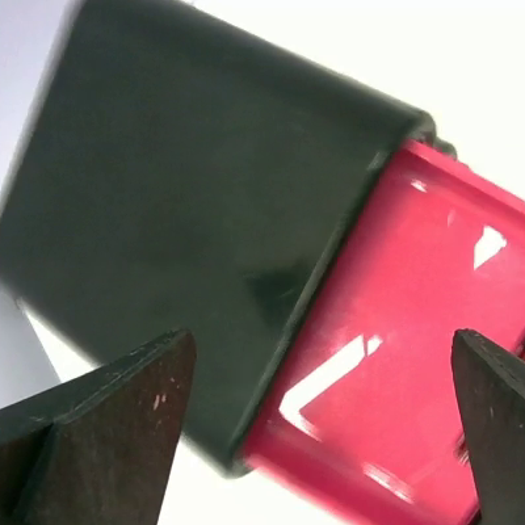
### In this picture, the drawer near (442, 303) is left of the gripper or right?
right

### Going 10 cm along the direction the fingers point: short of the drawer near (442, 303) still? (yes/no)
No.

